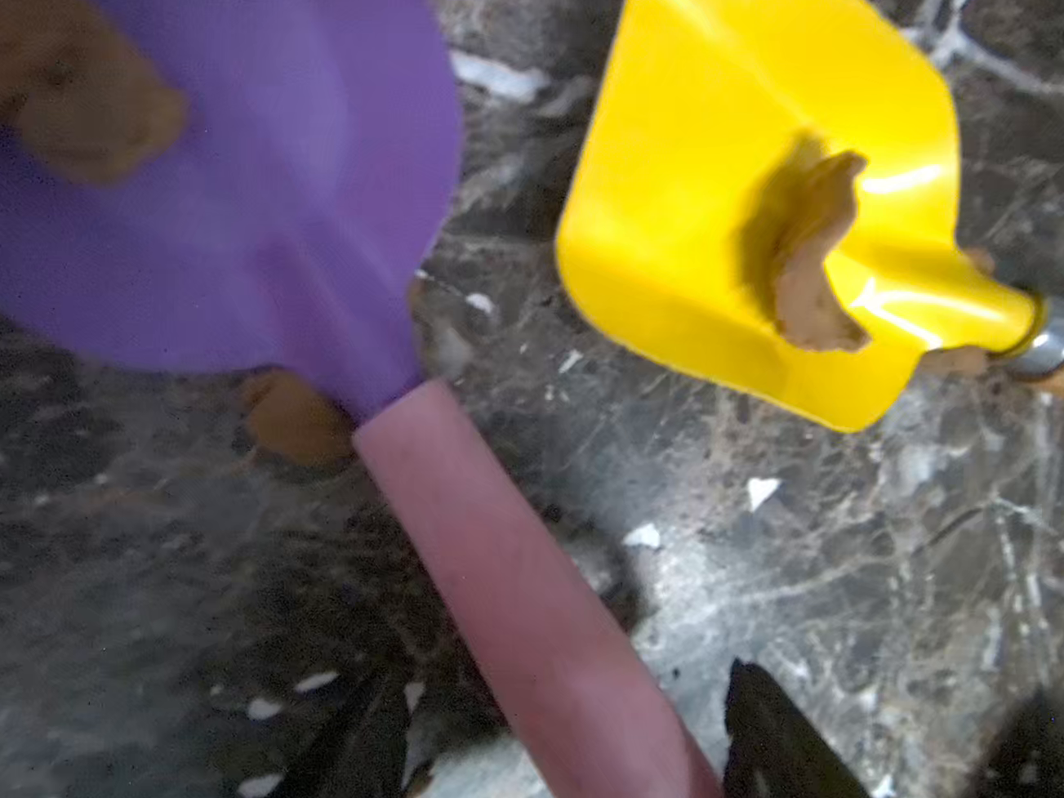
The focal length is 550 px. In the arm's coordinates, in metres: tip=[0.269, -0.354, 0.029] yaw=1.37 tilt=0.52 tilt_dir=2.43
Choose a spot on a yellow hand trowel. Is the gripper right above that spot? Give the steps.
Yellow hand trowel: pixel (763, 74)
Going straight down, the gripper lands at: (539, 650)
Offset right in the image ~ 0.038 m
Offset up in the image ~ 0.102 m
Image right, in the arm's axes = (cos(yaw), sin(yaw)) = (cos(1.37), sin(1.37)) = (0.199, 0.980)
Image up, in the arm's axes = (-sin(yaw), cos(yaw)) = (-0.980, 0.199)
Move = offset right * image right + offset up * image up = 0.038 * (0.199, 0.980) + 0.102 * (-0.980, 0.199) = (-0.092, 0.058) m
Goal = tip + move = (0.269, -0.354) + (-0.092, 0.058) = (0.177, -0.296) m
Length of the move = sqrt((-0.092)**2 + 0.058**2) = 0.109 m
Lined up (within 0.02 m)? 0.109 >= 0.02, so no
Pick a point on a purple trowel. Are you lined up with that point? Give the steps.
Purple trowel: pixel (247, 255)
Going straight down, the gripper lands at: (539, 650)
Offset right in the image ~ -0.049 m
Offset up in the image ~ 0.070 m
Image right, in the arm's axes = (cos(yaw), sin(yaw)) = (cos(1.37), sin(1.37)) = (0.199, 0.980)
Image up, in the arm's axes = (-sin(yaw), cos(yaw)) = (-0.980, 0.199)
Move = offset right * image right + offset up * image up = -0.049 * (0.199, 0.980) + 0.070 * (-0.980, 0.199) = (-0.078, -0.034) m
Goal = tip + move = (0.269, -0.354) + (-0.078, -0.034) = (0.191, -0.388) m
Length of the move = sqrt((-0.078)**2 + (-0.034)**2) = 0.085 m
Lined up (within 0.02 m)? 0.085 >= 0.02, so no
